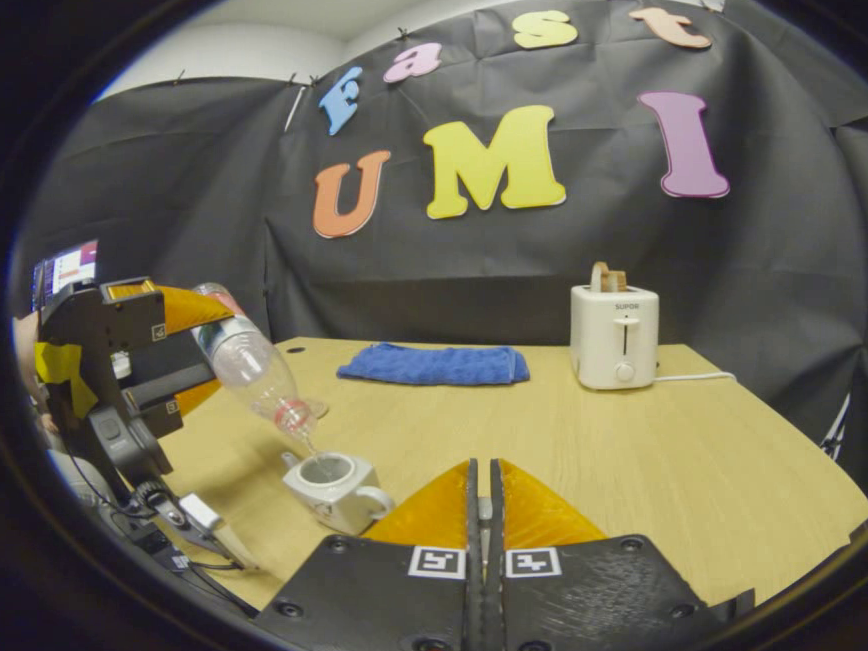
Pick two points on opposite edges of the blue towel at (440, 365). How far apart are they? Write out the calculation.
Physical size ≈ 35.0 cm
Edges: (350, 362), (527, 368)
Size in pixels = √((527 - 350)² + (368 - 362)²) = 177 px
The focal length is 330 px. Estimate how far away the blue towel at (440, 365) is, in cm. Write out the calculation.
Depth = focal length · physical size / size in pixels = 330 · 35.0 / 177 = 65.3 cm
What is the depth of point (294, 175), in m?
1.092
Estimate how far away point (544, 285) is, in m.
0.749
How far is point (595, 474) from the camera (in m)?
0.285
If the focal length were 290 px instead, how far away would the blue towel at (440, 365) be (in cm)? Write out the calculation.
Depth = focal length · physical size / size in pixels = 290 · 35.0 / 177 = 57.3 cm
